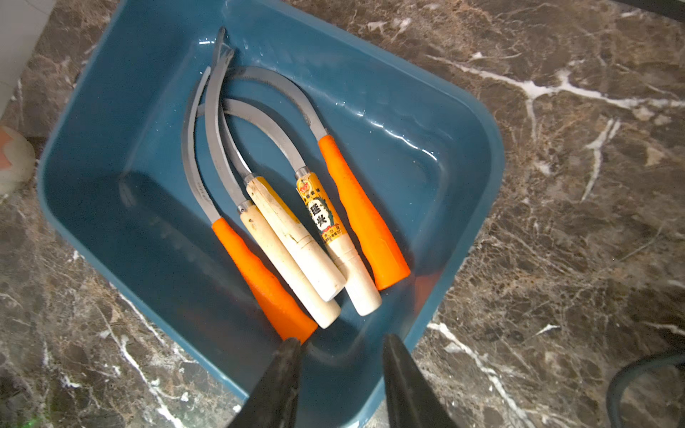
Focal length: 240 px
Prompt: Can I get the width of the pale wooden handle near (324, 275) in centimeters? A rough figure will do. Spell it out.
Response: Two centimetres.

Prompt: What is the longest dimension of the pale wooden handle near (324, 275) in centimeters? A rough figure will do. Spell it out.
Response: Thirteen centimetres.

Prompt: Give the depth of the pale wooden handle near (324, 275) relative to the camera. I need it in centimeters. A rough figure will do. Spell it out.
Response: Nineteen centimetres.

